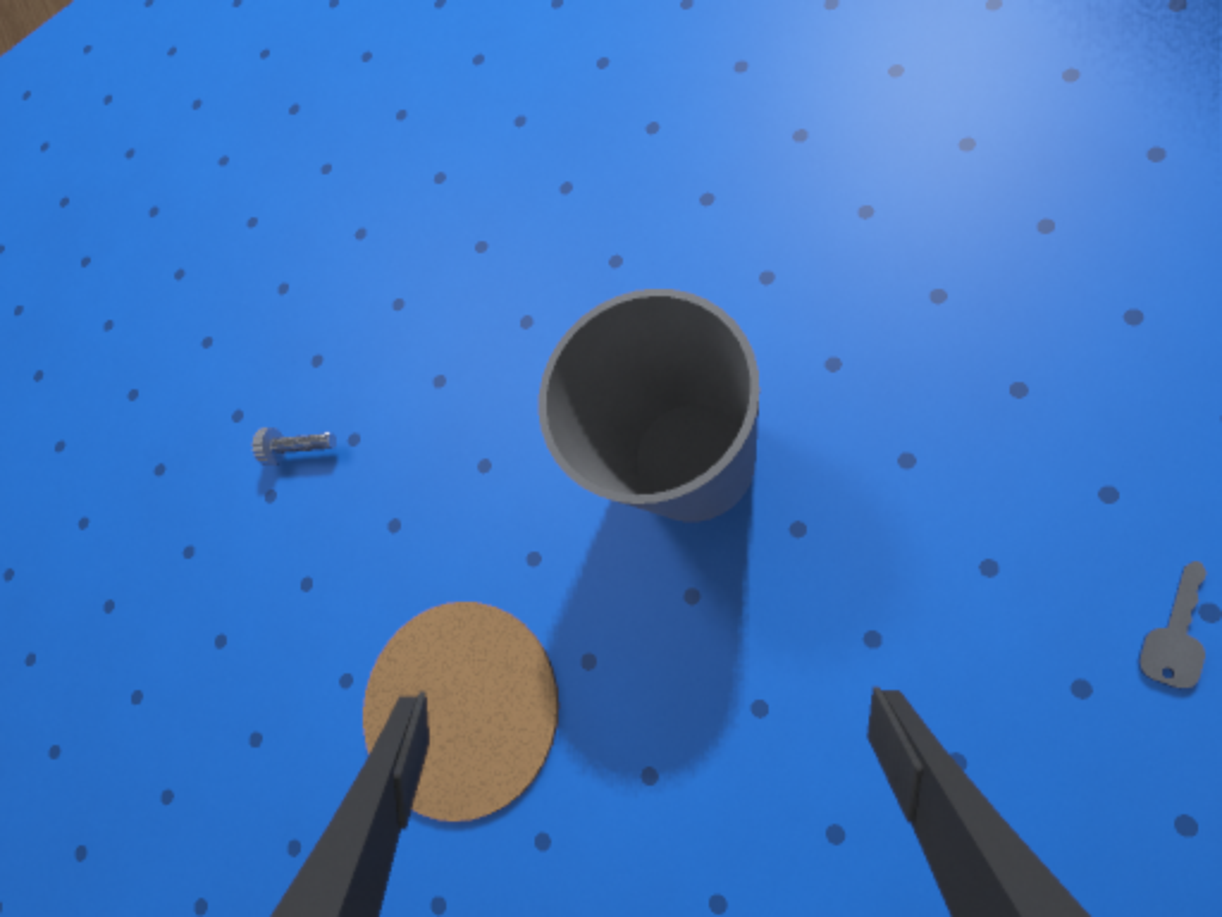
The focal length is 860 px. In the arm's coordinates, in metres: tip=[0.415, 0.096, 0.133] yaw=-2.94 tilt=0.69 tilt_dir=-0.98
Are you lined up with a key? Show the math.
Key: at (1175, 638)
Going straight down, the gripper lands at: (772, 711)
Gap right in the picture: about 0.144 m
Gap up in the picture: about 0.024 m
Picture right, in the arm's axes = (cos(yaw), sin(yaw)) = (cos(-2.94), sin(-2.94)) = (-0.980, -0.200)
Picture up, in the arm's axes = (-sin(yaw), cos(yaw)) = (0.200, -0.980)
Move = gap right * picture right + gap up * picture up = 0.144 * (-0.980, -0.200) + 0.024 * (0.200, -0.980) = (-0.136, -0.052) m
Target = tip + move = (0.415, 0.096) + (-0.136, -0.052) = (0.279, 0.044) m
Length of the move = sqrt((-0.136)^2 + (-0.052)^2) = 0.146 m
Lined up (within 0.02 m)? 0.146 >= 0.02, so no
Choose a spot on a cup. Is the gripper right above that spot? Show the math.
Cup: at (655, 404)
Going straight down, the gripper lands at: (772, 711)
Gap right in the picture: about -0.041 m
Gap up in the picture: about 0.129 m
Picture right, in the arm's axes = (cos(yaw), sin(yaw)) = (cos(-2.94), sin(-2.94)) = (-0.980, -0.200)
Picture up, in the arm's axes = (-sin(yaw), cos(yaw)) = (0.200, -0.980)
Move = gap right * picture right + gap up * picture up = -0.041 * (-0.980, -0.200) + 0.129 * (0.200, -0.980) = (0.066, -0.118) m
Target = tip + move = (0.415, 0.096) + (0.066, -0.118) = (0.481, -0.022) m
Length of the move = sqrt(0.066^2 + (-0.118)^2) = 0.135 m
Lined up (within 0.02 m)? 0.135 >= 0.02, so no
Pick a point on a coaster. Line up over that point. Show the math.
Coaster: at (468, 705)
Going straight down, the gripper lands at: (772, 711)
Gap right in the picture: about -0.129 m
Gap up in the picture: about 0.004 m
Picture right, in the arm's axes = (cos(yaw), sin(yaw)) = (cos(-2.94), sin(-2.94)) = (-0.980, -0.200)
Picture up, in the arm's axes = (-sin(yaw), cos(yaw)) = (0.200, -0.980)
Move = gap right * picture right + gap up * picture up = -0.129 * (-0.980, -0.200) + 0.004 * (0.200, -0.980) = (0.127, 0.022) m
Target = tip + move = (0.415, 0.096) + (0.127, 0.022) = (0.542, 0.118) m
Length of the move = sqrt(0.127^2 + 0.022^2) = 0.129 m
Lined up before the move (within 0.02 m)? 0.129 >= 0.02, so no
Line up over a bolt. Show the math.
Bolt: at (282, 445)
Going straight down, the gripper lands at: (772, 711)
Gap right in the picture: about -0.231 m
Gap up in the picture: about 0.129 m
Picture right, in the arm's axes = (cos(yaw), sin(yaw)) = (cos(-2.94), sin(-2.94)) = (-0.980, -0.200)
Picture up, in the arm's axes = (-sin(yaw), cos(yaw)) = (0.200, -0.980)
Move = gap right * picture right + gap up * picture up = -0.231 * (-0.980, -0.200) + 0.129 * (0.200, -0.980) = (0.252, -0.080) m
Target = tip + move = (0.415, 0.096) + (0.252, -0.080) = (0.667, 0.016) m
Length of the move = sqrt(0.252^2 + (-0.080)^2) = 0.264 m
Lined up before the move (within 0.02 m)? 0.264 >= 0.02, so no
